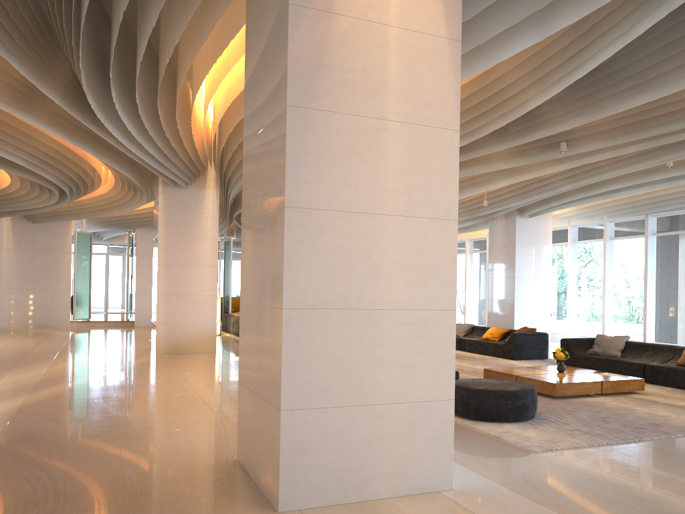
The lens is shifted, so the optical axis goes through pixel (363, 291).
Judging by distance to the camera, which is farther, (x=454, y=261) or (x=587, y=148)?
(x=587, y=148)

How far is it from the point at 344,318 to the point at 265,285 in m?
0.64

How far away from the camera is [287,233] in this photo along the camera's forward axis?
365cm

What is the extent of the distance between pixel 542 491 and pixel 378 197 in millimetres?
2323

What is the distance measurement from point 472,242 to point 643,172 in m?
11.9

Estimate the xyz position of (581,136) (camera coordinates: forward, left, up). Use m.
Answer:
(8.57, -3.16, 2.23)

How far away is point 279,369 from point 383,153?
5.10 ft

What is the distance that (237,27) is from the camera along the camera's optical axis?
5924 millimetres

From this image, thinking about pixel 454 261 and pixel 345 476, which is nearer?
pixel 345 476

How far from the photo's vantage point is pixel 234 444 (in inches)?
207

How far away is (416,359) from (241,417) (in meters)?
1.54

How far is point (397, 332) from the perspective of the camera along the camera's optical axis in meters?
3.95

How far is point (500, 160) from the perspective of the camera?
9769 millimetres

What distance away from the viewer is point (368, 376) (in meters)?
3.87

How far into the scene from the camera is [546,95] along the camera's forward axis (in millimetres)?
6459

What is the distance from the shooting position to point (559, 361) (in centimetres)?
889

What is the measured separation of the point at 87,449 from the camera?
4.98 metres

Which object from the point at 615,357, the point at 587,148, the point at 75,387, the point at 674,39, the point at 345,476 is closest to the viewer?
the point at 345,476

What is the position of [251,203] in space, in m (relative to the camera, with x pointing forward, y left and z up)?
(4.46, 0.84, 0.66)

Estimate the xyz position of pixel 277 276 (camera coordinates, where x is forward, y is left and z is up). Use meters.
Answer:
(3.75, 0.54, 0.09)

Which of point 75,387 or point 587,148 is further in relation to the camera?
point 587,148

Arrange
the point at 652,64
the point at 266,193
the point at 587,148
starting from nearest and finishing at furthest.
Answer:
the point at 266,193
the point at 652,64
the point at 587,148

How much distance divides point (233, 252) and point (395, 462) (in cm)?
2735
